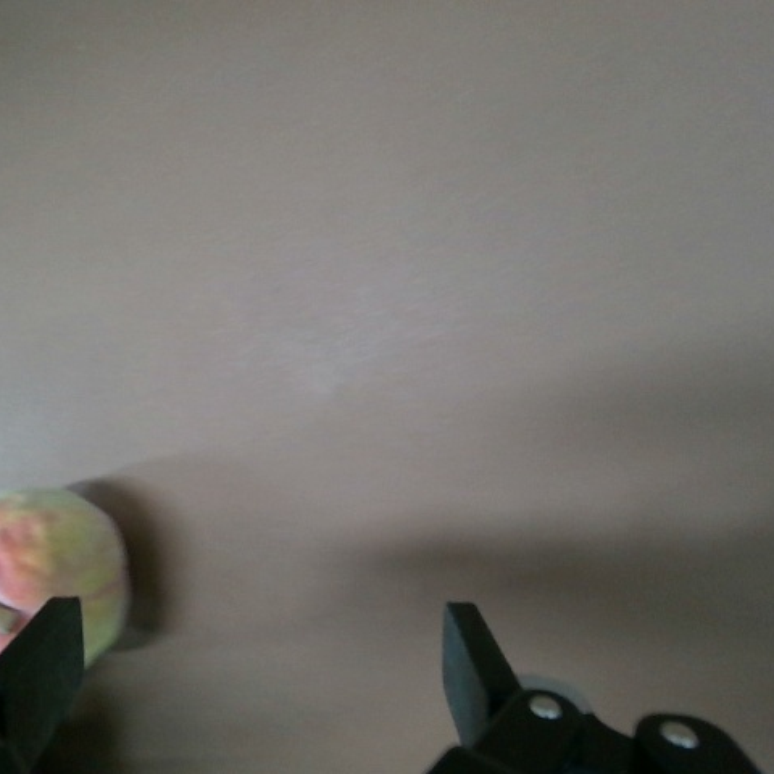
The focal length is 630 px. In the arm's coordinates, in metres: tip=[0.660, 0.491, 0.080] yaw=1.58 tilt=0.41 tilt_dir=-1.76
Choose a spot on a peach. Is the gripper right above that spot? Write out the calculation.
Peach: pixel (33, 565)
Where the gripper would land: (362, 537)
Gap right in the picture ≈ -0.104 m
Gap up in the picture ≈ -0.005 m
Picture right, in the arm's axes = (cos(yaw), sin(yaw)) = (cos(1.58), sin(1.58)) = (-0.009, 1.000)
Picture up, in the arm's axes = (-sin(yaw), cos(yaw)) = (-1.000, -0.009)
Move = gap right × picture right + gap up × picture up = -0.104 × (-0.009, 1.000) + (-0.005) × (-1.000, -0.009) = (0.006, -0.104) m
Target = tip + move = (0.660, 0.491) + (0.006, -0.104) = (0.666, 0.387) m
Distance to move = √(0.006² + (-0.104)²) = 0.104 m
Lined up (within 0.02 m)? 0.104 ≥ 0.02, so no
